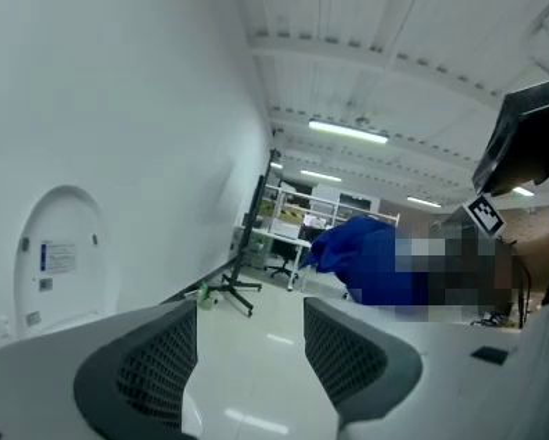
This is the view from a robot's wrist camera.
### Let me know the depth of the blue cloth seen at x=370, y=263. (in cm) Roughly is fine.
About 24 centimetres.

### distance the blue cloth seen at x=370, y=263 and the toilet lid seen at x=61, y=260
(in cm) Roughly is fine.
About 82 centimetres.

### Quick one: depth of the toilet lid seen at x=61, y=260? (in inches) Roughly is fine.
About 19 inches.

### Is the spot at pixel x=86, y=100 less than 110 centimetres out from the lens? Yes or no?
Yes.

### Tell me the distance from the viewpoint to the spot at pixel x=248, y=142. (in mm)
About 2881 millimetres.

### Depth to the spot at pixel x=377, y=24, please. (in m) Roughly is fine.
About 1.34 metres.

